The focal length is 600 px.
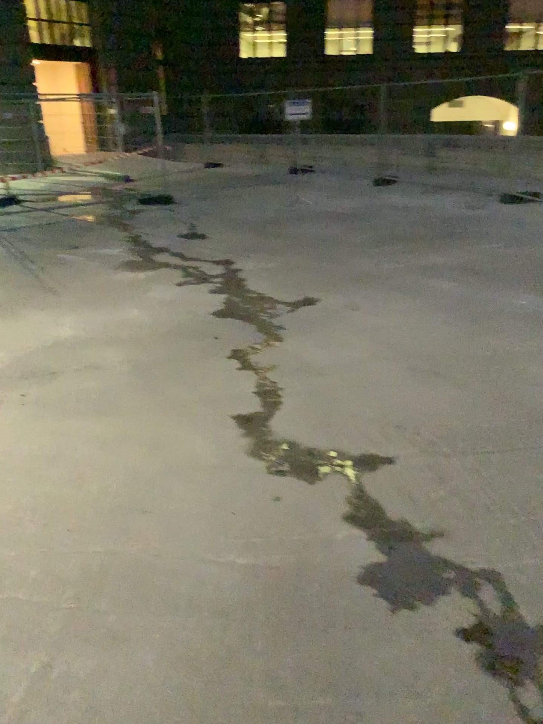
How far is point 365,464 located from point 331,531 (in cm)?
52

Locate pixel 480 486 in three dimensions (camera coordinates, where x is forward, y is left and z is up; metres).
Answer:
(2.52, -0.88, -0.56)

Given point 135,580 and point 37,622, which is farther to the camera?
point 135,580

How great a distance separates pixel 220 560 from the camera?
213 centimetres

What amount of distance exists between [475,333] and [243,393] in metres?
1.87

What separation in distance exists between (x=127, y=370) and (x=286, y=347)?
1.07 metres

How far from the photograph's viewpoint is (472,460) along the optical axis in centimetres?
271

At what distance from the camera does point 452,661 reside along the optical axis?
1712 millimetres

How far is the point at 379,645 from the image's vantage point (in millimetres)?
1772

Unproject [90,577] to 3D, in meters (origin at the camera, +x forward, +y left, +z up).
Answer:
(2.05, 0.61, -0.76)

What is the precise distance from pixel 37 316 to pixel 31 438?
6.93 feet

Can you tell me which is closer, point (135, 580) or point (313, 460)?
point (135, 580)

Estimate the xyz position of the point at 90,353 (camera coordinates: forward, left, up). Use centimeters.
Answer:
(409, 122, 0)

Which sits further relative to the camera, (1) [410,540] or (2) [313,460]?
(2) [313,460]

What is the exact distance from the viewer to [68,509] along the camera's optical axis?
7.97 feet

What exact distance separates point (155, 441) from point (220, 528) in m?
0.79

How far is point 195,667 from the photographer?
1712 millimetres

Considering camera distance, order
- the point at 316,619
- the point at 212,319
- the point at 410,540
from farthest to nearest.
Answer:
the point at 212,319
the point at 410,540
the point at 316,619

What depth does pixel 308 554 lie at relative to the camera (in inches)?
84.4

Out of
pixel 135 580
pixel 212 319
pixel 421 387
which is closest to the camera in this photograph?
pixel 135 580

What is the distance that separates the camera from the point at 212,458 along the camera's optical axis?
110 inches

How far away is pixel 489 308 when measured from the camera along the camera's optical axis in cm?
493

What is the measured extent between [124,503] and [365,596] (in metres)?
1.05
